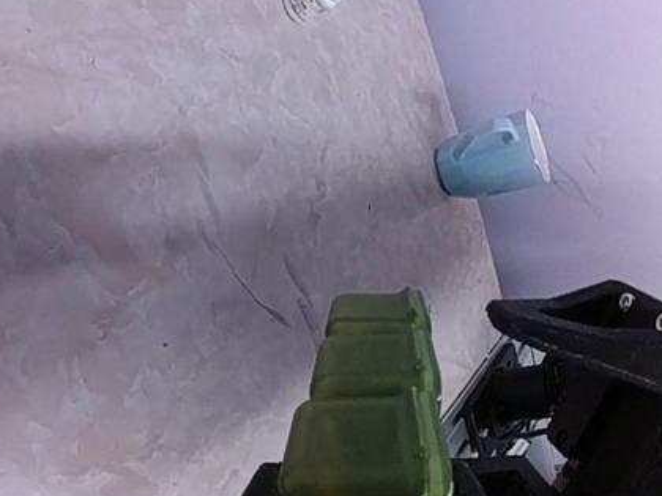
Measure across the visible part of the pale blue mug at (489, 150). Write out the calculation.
Real span ≈ 7.6 cm
Endpoints: (482, 125), (501, 193)
Span in the image = √((501 − 482)² + (193 − 125)²) = 71 px
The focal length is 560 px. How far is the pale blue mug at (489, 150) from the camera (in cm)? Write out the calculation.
Distance = focal length × real span ÷ span in the image = 560 × 7.6 ÷ 71 = 59.9 cm
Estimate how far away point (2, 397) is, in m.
0.166
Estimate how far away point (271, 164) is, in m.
0.347
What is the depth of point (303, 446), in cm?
7.7
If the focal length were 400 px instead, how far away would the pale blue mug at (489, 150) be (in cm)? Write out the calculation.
Distance = focal length × real span ÷ span in the image = 400 × 7.6 ÷ 71 = 42.8 cm
